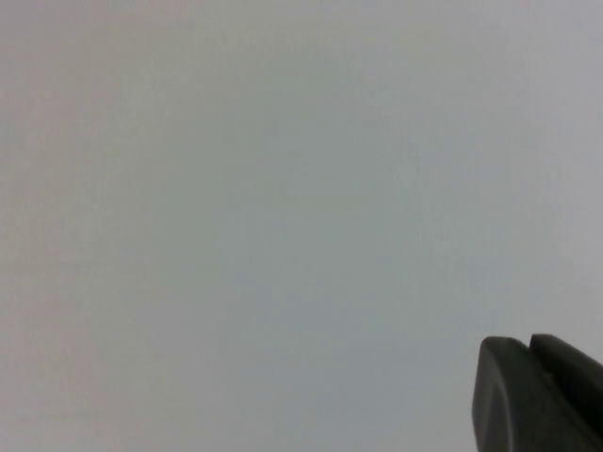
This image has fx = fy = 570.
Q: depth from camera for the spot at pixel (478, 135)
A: 32.2 cm.
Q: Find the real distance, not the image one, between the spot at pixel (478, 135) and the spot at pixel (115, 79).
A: 20.3 cm.
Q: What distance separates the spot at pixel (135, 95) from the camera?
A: 31.8 cm.
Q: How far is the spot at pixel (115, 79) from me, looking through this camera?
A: 31.7 cm.
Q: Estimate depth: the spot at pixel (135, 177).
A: 32.2 cm.
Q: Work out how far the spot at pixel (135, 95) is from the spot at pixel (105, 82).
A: 1.8 cm.
